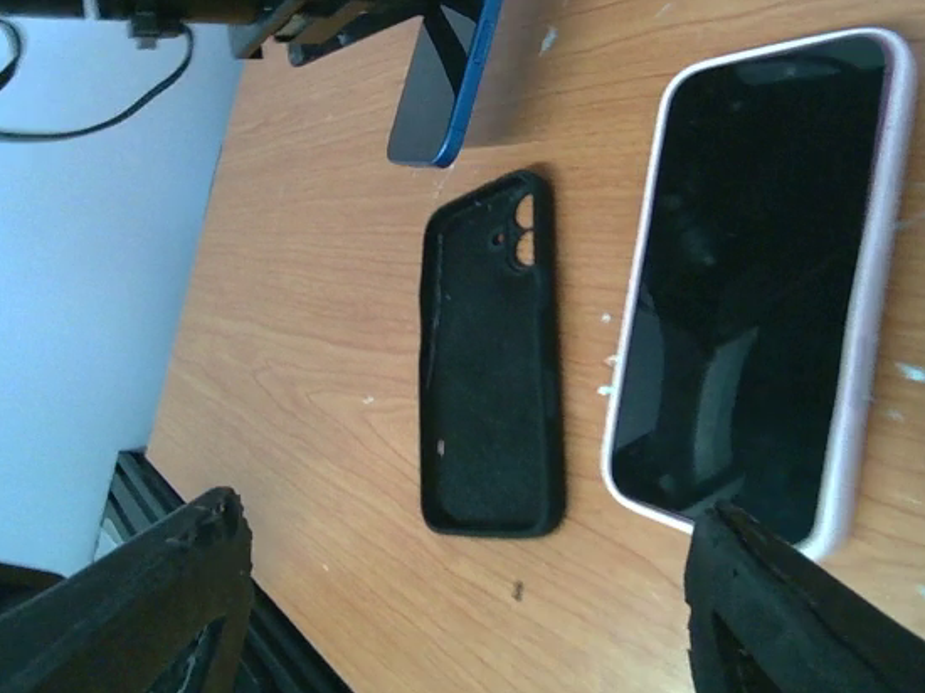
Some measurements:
- the blue-edged phone @ <443, 79> depth (from camera): 29 cm
- real length of the black rubbery phone case: 15 cm
- viewer distance to the black rubbery phone case: 27 cm
